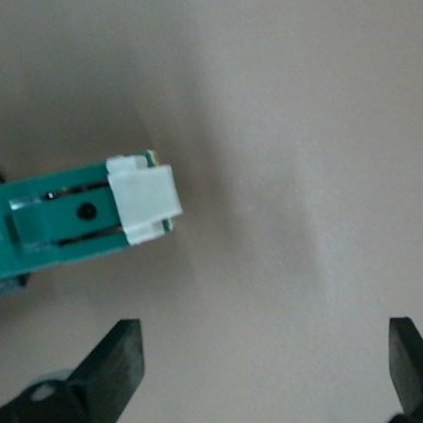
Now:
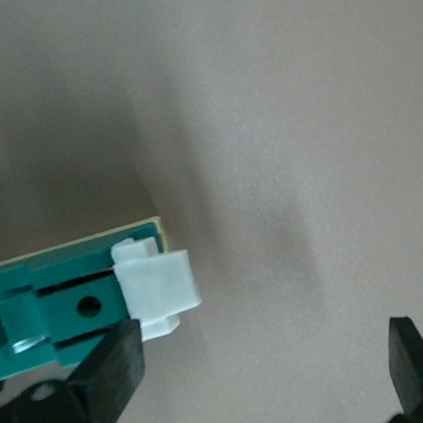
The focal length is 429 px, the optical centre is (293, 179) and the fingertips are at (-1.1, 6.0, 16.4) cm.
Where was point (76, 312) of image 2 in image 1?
[76, 215]
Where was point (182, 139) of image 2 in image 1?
[179, 83]
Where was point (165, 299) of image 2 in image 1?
[150, 206]
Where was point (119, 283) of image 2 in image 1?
[112, 192]
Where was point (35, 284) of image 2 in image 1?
[43, 192]
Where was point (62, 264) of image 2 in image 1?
[66, 176]
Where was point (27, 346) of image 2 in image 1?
[35, 246]
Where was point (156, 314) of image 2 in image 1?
[142, 219]
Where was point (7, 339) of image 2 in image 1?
[19, 239]
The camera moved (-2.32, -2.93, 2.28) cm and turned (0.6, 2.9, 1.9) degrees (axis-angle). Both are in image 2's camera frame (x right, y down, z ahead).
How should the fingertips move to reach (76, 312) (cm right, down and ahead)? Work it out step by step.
In image 1: (76, 215)
Lens distortion: small
With the camera's turn undone = (76, 215) rotated by (-0.6, -2.9, -1.9) degrees = (49, 228)
Parallax in y = 228 - 312 = -84 px
Pixels from centre = 228 - 179 = 49 px
Depth = (focal length · move down - pixels from centre · move ahead) / parallax = (429 · (-2.93) - 49 · 2.28) / (-84) = (-1256.97 - 111.72) / (-84) = -1368.69 / (-84) = 16.3 cm
Right of the camera = (x - centre x) · depth / focal length = (76 - 293) · 16.3 / 429 = -8.2 cm
Down from the camera = (y - centre y) · depth / focal length = (312 - 179) · 16.3 / 429 = 5.1 cm
Offset = (right, down, depth) - fingertips = (-8.2, 5.1, 16.3) - (-1.1, 6.0, 16.4) = (-7.1, -0.9, -0.1) cm
Would the fingertips close on that exact spot? no
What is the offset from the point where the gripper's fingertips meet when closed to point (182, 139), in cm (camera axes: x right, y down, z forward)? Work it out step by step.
In image 1: (179, 83)
Lens distortion: small
With the camera's turn undone = (179, 83) rotated by (-0.6, -2.9, -1.9) degrees = (153, 91)
Parallax in y = 91 - 139 = -48 px
Pixels from centre = 91 - 179 = -88 px
Depth = (focal length · move down - pixels from centre · move ahead) / parallax = (429 · (-2.93) - (-88) · 2.28) / (-48) = (-1256.97 - (-200.64)) / (-48) = -1056.33 / (-48) = 22.0 cm
Right of the camera = (x - centre x) · depth / focal length = (182 - 293) · 22.0 / 429 = -5.7 cm
Down from the camera = (y - centre y) · depth / focal length = (139 - 179) · 22.0 / 429 = -2.1 cm
Offset = (right, down, depth) - fingertips = (-5.7, -2.1, 22.0) - (-1.1, 6.0, 16.4) = (-4.6, -8.1, 5.6) cm
Would the fingertips close on that exact spot? no
